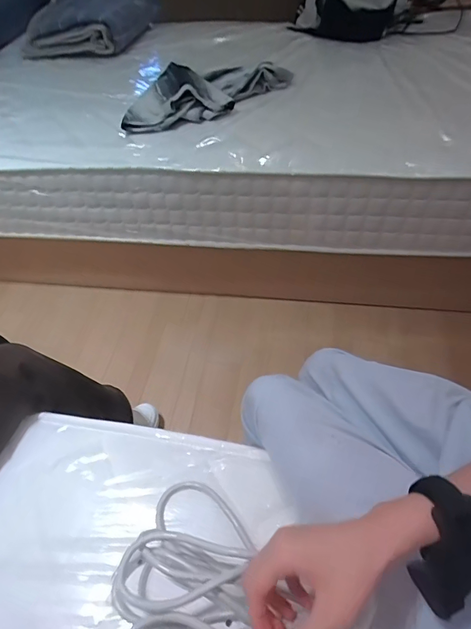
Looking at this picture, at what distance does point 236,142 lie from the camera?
1046 millimetres

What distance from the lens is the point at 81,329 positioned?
1.319 m

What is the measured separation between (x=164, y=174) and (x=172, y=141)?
11.2 centimetres

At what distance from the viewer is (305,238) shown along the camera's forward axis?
107.0cm

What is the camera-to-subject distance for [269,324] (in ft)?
4.425

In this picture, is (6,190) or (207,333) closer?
(6,190)

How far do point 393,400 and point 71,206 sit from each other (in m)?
1.001

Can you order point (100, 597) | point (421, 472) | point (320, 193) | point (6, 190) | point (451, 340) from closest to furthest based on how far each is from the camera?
1. point (100, 597)
2. point (421, 472)
3. point (320, 193)
4. point (6, 190)
5. point (451, 340)

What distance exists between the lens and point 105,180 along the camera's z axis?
1046mm

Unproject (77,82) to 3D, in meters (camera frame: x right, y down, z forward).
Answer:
(-0.552, -0.811, 1.371)

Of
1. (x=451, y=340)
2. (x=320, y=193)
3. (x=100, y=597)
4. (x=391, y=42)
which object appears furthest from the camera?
(x=391, y=42)

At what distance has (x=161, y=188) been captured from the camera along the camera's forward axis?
1.038m

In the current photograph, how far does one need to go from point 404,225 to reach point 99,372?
1037 millimetres

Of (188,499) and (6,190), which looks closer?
(188,499)

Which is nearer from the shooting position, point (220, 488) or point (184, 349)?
point (220, 488)

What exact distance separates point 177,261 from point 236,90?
51.9 cm

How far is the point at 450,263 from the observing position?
113.5 centimetres

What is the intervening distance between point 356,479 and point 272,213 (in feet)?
2.402

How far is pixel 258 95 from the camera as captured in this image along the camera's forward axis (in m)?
1.193

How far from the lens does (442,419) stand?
0.493 metres

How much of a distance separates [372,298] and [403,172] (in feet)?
1.463

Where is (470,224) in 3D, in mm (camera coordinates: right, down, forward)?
(584, -223, 975)

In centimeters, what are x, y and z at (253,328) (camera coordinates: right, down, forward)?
(6.4, 5.0, 135.6)
